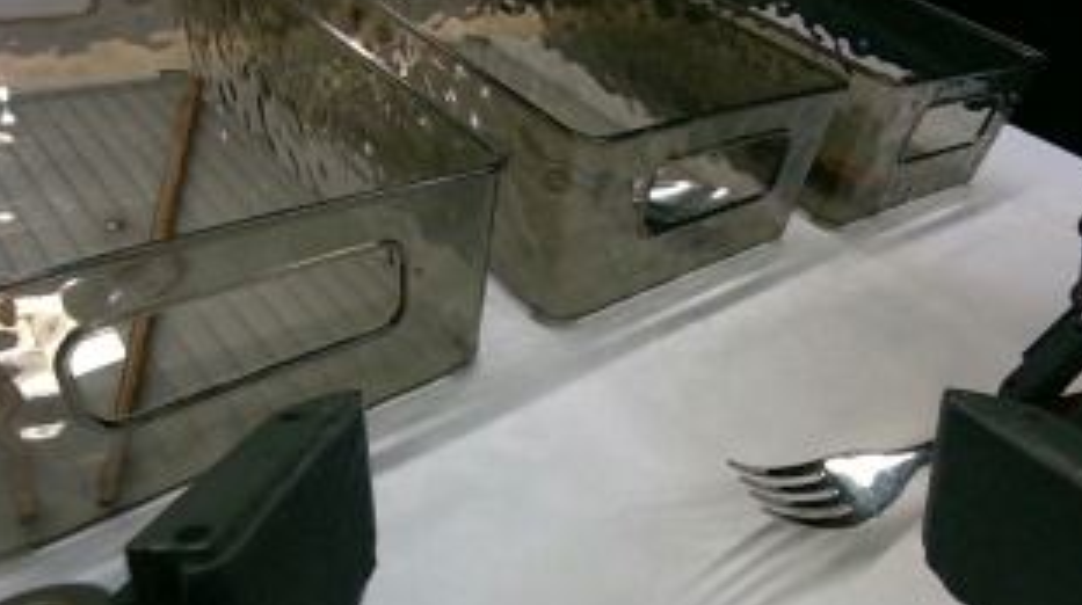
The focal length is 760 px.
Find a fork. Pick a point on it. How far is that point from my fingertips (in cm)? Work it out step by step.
Where the fingertips would meet: at (655, 429), depth ≈ 11.4 cm
Fork: at (833, 491), depth ≈ 23.3 cm
Forward = object depth − fingertip depth = 23.3 − 11.4 = 11.9 cm
Right of the fingertips ≈ 6.5 cm
Down from the fingertips ≈ 2.7 cm
Distance = √(forward² + right² + down²) = √(11.9² + 6.5² + 2.7²) = 13.8 cm
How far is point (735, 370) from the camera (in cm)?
28.5
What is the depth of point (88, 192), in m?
0.29
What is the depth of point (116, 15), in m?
0.35
